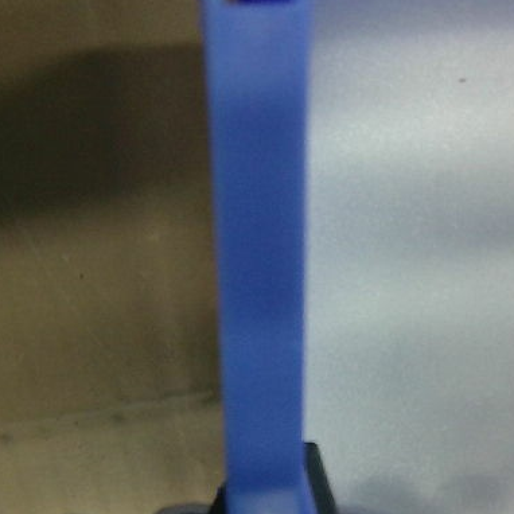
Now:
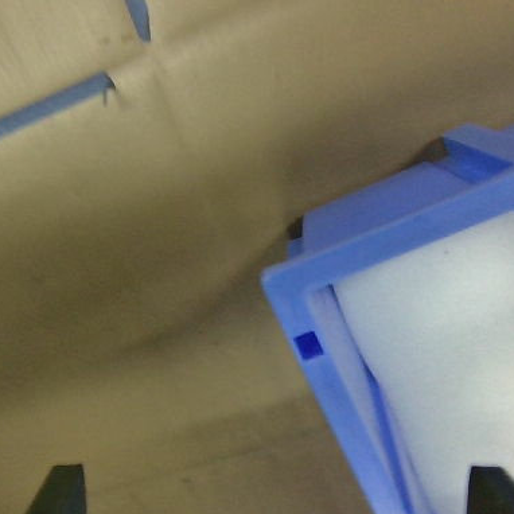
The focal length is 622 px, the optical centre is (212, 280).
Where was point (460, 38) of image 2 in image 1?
out of view
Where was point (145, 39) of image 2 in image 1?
out of view
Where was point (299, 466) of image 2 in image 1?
[157, 429]
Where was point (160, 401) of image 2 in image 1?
out of view
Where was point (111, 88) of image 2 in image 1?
out of view
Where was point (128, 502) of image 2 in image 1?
out of view
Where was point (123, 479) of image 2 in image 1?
out of view
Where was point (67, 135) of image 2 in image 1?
out of view
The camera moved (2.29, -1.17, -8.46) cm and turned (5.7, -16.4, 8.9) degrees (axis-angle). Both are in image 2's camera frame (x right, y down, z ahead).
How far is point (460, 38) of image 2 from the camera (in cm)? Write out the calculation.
Same point in image 1: out of view, so can't triangulate
Depth by eye: about 30.9 cm
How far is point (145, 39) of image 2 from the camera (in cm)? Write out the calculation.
Same point in image 1: out of view, so can't triangulate
Depth by eye: about 32.8 cm
